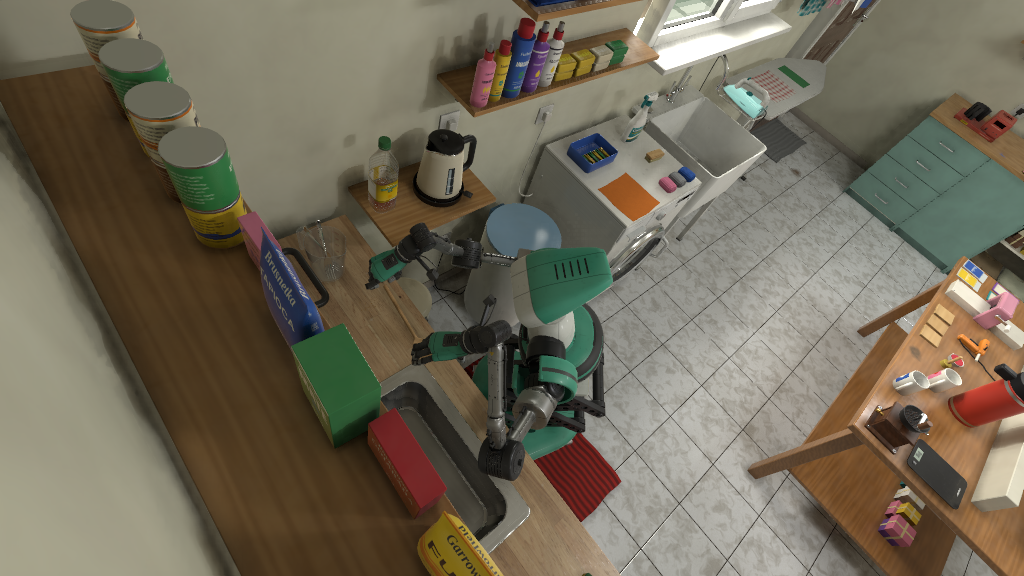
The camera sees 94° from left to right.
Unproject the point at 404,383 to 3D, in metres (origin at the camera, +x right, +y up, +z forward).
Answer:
(-0.312, -0.277, 1.396)

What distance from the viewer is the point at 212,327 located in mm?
638

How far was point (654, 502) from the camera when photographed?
2323 mm

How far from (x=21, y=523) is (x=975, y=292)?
3.638m

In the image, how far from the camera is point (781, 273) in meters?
3.462

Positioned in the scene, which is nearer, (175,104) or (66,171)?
(175,104)

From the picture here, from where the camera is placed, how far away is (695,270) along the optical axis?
10.690 feet

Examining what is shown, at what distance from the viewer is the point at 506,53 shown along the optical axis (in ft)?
4.488

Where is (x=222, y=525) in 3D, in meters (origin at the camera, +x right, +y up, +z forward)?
(-0.316, -0.259, 0.525)

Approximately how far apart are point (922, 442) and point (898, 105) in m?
3.573

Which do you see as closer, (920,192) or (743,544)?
(743,544)

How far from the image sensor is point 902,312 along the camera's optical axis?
3.059 metres

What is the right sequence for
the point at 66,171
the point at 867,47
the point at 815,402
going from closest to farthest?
the point at 66,171 → the point at 815,402 → the point at 867,47

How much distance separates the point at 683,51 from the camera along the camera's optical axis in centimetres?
215.1

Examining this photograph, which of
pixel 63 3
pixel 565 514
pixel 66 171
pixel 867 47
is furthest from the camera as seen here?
pixel 867 47

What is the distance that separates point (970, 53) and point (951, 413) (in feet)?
10.810

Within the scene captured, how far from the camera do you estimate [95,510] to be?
0.283m

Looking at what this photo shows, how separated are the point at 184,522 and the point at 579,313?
129.0 cm

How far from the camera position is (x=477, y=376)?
7.117 ft

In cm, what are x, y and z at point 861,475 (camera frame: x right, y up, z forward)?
(177.3, -95.1, 243.9)

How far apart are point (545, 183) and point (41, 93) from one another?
6.035 ft

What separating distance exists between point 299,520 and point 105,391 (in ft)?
0.780

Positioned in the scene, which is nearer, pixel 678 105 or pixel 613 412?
pixel 613 412
